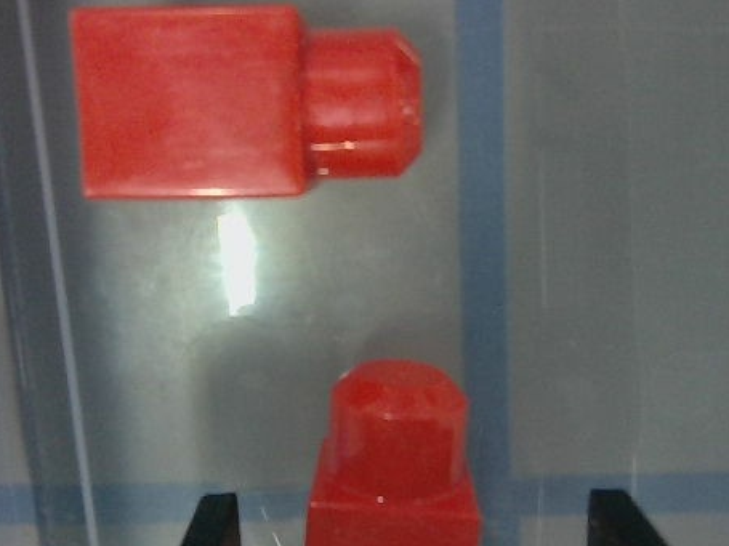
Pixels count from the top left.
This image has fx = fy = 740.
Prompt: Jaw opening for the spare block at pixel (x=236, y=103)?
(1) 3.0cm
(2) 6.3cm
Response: (1) 3.0cm

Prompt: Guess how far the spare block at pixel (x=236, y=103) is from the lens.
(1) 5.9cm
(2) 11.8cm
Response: (2) 11.8cm

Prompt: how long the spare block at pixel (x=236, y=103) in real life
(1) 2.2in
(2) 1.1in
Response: (1) 2.2in

